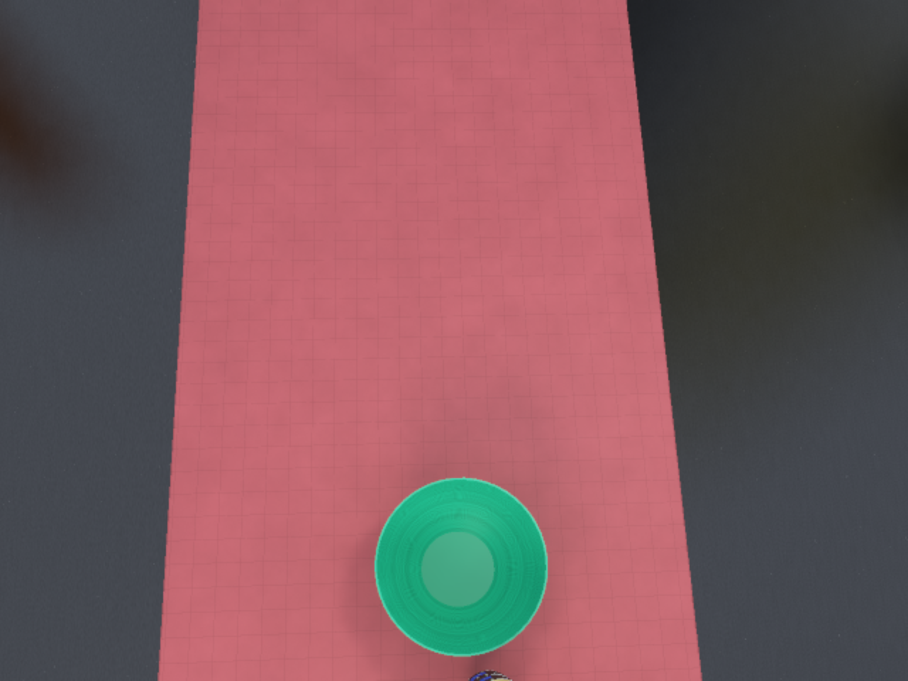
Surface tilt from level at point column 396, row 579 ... 55°
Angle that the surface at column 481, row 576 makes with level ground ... 0°
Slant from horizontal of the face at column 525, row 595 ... 63°
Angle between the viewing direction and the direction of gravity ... 18°
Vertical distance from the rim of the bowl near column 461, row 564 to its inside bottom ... 7 cm
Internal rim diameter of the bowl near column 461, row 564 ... 15 cm
